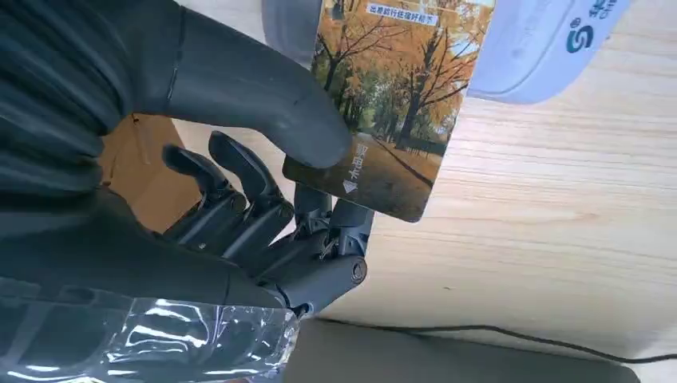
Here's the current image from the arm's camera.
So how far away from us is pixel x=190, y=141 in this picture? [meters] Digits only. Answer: 0.236
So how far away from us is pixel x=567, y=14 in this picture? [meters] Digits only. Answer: 0.115
